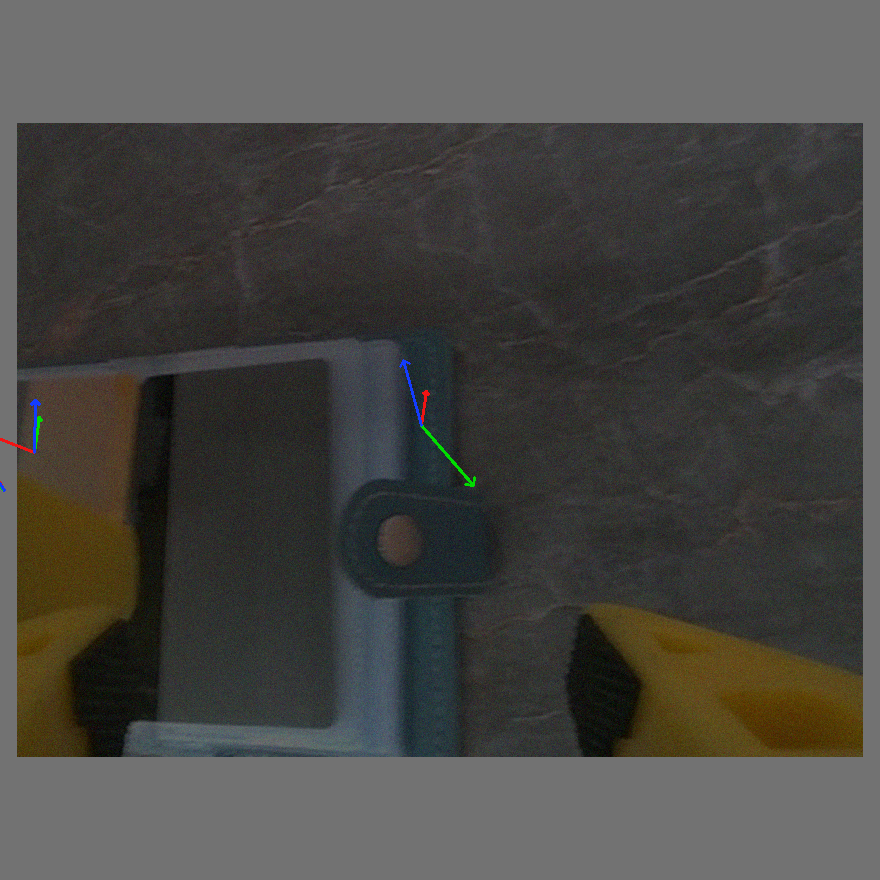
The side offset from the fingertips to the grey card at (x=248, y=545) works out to 2.5cm to the left.
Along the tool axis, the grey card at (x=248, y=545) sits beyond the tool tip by 7.9cm.
